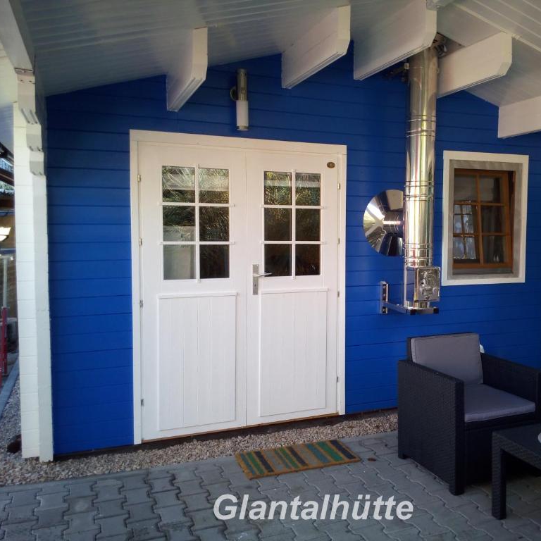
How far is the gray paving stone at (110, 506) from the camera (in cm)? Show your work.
Endpoints: (97, 509), (129, 510)
Physical size ≈ 17.4 cm
Apparent size = sqrt((129 - 97)^2 + (510 - 509)^2) = 32 px
Focal length ≈ 590 px
Distance = focal length * physical size / apparent size = 590 * 17.4 / 32 = 320.8 cm
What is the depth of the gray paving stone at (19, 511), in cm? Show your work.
Endpoints: (0, 510), (39, 510)
Physical size ≈ 21.5 cm
Apparent size = 39 - 0 = 39 px
Distance = focal length * physical size / apparent size = 590 * 21.5 / 39 = 325.3 cm
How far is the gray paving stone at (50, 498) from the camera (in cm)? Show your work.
Endpoints: (37, 500), (64, 498)
Physical size ≈ 14.9 cm
Apparent size = sqrt((64 - 37)^2 + (500 - 498)^2) = 27 px
Distance = focal length * physical size / apparent size = 590 * 14.9 / 27 = 325.6 cm
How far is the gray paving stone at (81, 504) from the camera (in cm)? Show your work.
Endpoints: (67, 506), (93, 502)
Physical size ≈ 14.3 cm
Apparent size = sqrt((93 - 67)^2 + (506 - 502)^2) = 26 px
Distance = focal length * physical size / apparent size = 590 * 14.3 / 26 = 324.5 cm
